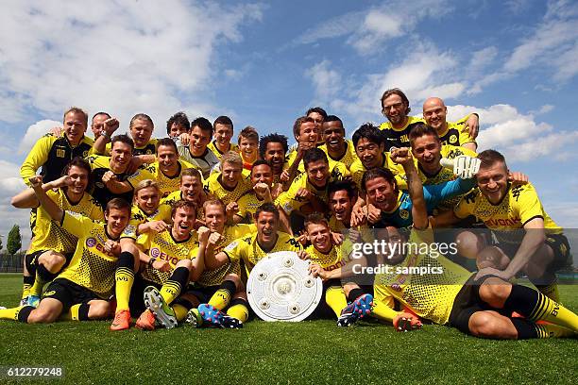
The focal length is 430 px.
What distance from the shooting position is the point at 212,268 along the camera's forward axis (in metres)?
5.27

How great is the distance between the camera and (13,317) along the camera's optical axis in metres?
4.82

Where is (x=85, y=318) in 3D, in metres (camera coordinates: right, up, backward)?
(-2.27, -1.41, -4.79)

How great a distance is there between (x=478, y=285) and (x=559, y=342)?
729mm

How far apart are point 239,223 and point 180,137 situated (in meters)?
2.17

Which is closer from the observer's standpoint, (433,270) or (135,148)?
(433,270)

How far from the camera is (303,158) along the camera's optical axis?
5898 millimetres

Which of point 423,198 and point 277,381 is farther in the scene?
point 423,198

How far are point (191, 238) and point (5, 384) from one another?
295cm

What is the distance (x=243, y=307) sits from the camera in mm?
4781

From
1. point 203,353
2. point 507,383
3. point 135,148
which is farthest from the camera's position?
point 135,148

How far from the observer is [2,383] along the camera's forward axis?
2.45m

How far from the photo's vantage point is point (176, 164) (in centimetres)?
629

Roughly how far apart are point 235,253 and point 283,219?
2.97ft

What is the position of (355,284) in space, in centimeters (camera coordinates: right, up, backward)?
(76, -105, -488)

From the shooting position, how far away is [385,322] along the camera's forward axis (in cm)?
452

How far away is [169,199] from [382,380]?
416 centimetres

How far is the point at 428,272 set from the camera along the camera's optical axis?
442 centimetres

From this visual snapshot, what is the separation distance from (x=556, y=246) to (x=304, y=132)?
3727 mm

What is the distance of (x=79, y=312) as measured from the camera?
4.80m

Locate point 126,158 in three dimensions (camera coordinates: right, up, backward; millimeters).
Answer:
(-2280, 482, -6012)

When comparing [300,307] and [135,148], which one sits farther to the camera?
[135,148]

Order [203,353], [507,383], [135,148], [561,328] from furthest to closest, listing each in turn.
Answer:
[135,148] → [561,328] → [203,353] → [507,383]
